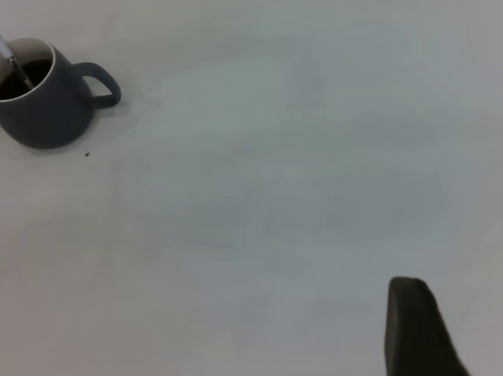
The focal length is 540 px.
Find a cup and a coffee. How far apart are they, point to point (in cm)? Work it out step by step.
Cup: at (46, 116), depth ≈ 52.2 cm
Coffee: at (12, 87), depth ≈ 54.5 cm
Difference in the image plane ≈ 5.3 cm
Depth difference = 54.5 - 52.2 = 2.3 cm
Total distance = √(difference in the image plane² + depth difference²) = √(5.3² + 2.3²) = 5.8 cm
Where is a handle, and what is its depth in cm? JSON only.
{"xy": [87, 68], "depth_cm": 54.0}
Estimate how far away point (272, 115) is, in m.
0.56
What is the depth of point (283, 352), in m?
0.45
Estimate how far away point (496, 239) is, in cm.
48.5
